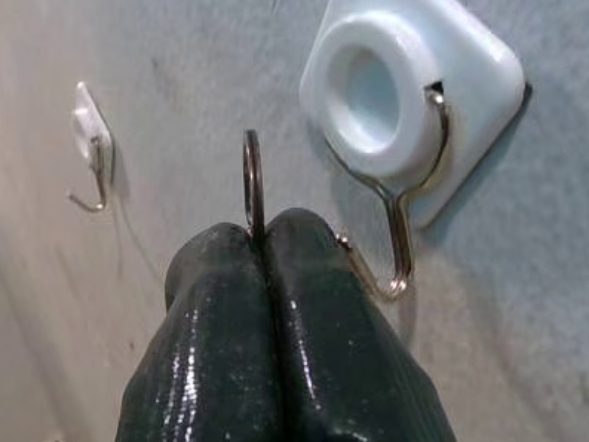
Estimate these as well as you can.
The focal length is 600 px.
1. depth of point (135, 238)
That's 31.4 cm.
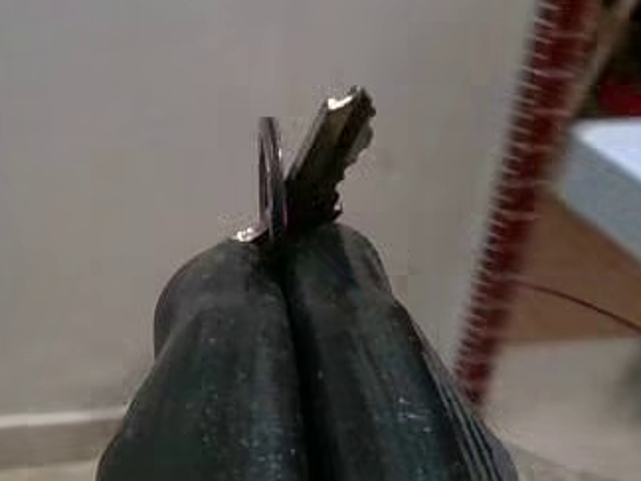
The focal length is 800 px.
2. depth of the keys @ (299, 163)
That's 9.6 cm.
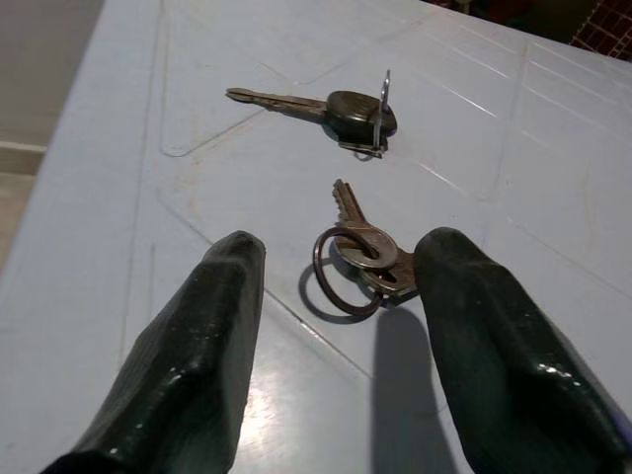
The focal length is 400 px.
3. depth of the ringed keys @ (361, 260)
That's 12.3 cm.
